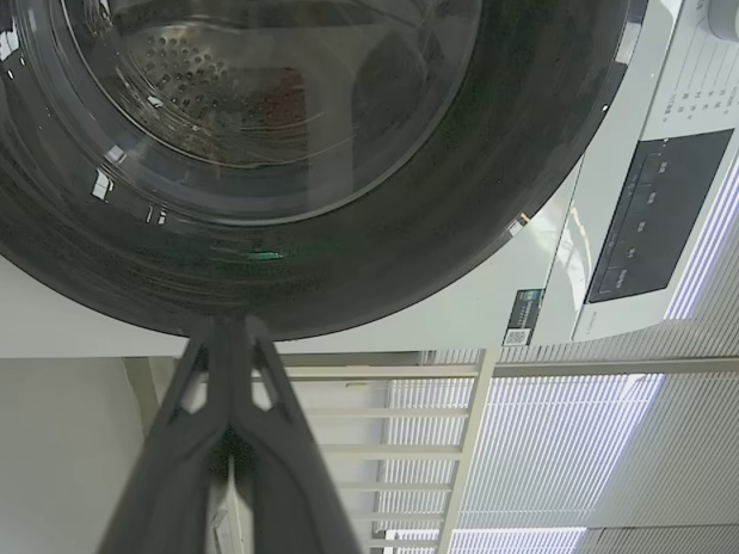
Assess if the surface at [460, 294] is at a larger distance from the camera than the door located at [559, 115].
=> Yes
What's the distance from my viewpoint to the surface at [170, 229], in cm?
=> Somewhere near 43.8 cm.
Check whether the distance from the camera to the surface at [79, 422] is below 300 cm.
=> Yes
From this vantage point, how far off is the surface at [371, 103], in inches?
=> Somewhere near 17.6 in.
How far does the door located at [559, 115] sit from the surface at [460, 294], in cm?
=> 18.5 cm
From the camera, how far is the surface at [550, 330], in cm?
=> It's 58.4 cm away.
